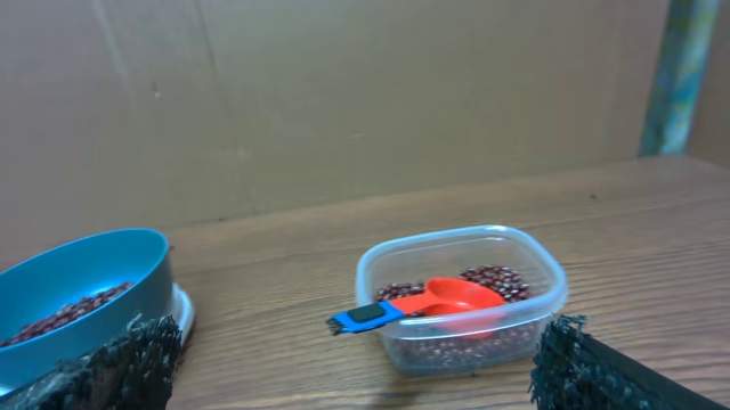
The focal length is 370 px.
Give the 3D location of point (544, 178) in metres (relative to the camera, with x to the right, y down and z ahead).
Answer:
(0.300, -0.041, 0.605)

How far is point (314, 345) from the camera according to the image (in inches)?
13.70

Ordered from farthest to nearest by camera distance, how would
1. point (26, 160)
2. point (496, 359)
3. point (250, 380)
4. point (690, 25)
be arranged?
point (26, 160), point (690, 25), point (250, 380), point (496, 359)

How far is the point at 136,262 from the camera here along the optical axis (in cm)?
40.0

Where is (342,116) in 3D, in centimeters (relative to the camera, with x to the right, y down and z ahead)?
(-3.0, -13.5, 57.9)

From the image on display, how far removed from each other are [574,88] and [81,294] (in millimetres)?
710

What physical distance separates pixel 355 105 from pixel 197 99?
0.787 ft

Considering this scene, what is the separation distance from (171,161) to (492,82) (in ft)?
1.72

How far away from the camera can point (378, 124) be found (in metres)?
0.59

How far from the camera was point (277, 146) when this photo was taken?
595 millimetres

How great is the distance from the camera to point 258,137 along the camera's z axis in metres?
0.59

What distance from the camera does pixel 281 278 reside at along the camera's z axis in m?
0.46

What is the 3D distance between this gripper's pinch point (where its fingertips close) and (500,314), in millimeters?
190

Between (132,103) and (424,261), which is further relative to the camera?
(132,103)

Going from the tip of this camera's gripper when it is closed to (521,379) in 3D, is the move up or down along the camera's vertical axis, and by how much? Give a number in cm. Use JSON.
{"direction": "down", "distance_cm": 10.2}

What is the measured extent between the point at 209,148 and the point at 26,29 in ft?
0.93

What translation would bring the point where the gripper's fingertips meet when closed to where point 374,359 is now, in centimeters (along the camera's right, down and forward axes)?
(1.1, 10.2, 22.8)

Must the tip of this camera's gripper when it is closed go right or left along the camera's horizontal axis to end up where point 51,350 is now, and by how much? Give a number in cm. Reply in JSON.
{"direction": "left", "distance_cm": 22.3}

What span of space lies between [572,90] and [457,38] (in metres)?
0.20

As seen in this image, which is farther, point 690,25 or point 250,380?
point 690,25

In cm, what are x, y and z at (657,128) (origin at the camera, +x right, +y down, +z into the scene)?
(48.8, -12.4, 60.5)

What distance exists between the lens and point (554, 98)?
0.58 meters

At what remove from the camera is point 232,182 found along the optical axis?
618 mm

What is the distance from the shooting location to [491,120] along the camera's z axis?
23.20 inches

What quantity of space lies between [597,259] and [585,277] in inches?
1.54

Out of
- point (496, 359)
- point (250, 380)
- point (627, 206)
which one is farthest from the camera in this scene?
point (627, 206)

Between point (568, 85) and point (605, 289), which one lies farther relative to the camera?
point (568, 85)
